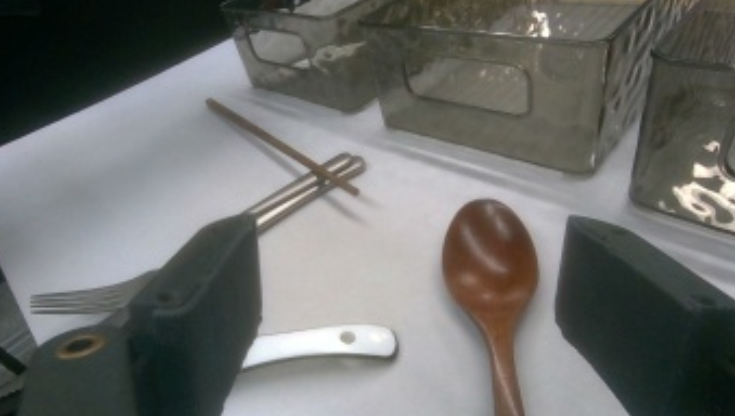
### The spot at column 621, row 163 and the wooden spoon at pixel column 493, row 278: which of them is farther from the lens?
the spot at column 621, row 163

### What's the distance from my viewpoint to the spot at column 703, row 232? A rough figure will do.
21 centimeters

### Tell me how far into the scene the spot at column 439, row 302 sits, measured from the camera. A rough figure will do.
21 centimeters

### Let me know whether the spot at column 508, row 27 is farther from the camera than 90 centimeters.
no

